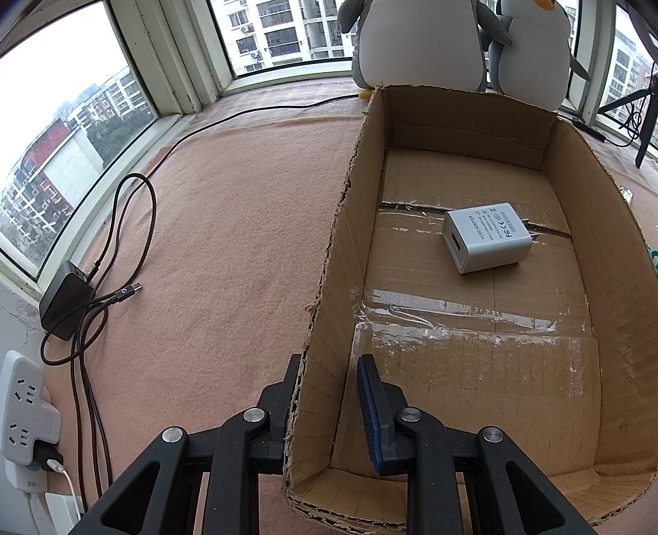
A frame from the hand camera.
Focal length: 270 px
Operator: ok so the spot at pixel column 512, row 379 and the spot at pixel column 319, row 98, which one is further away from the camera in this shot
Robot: the spot at pixel column 319, row 98
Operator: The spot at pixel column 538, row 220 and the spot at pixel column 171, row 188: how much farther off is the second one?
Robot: about 10.2 centimetres
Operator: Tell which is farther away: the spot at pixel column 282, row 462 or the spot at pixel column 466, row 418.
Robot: the spot at pixel column 466, row 418
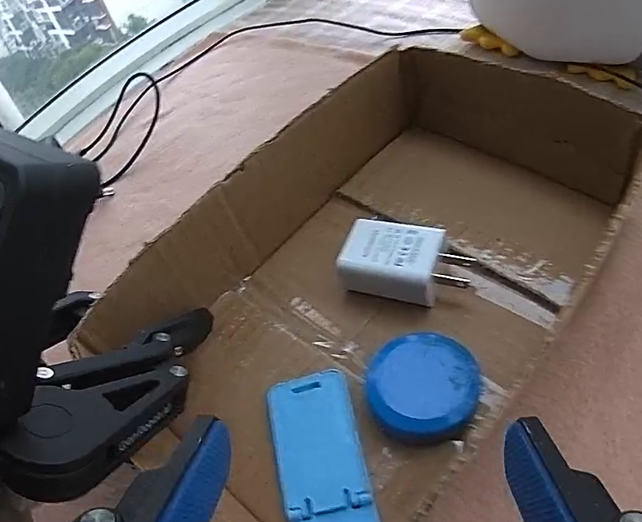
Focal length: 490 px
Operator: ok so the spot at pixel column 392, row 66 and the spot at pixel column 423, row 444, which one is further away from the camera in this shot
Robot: the spot at pixel column 392, row 66
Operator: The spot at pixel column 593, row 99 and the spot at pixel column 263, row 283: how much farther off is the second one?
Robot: about 6.0 centimetres
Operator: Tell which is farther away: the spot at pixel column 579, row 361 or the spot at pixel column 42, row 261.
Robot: the spot at pixel column 579, row 361
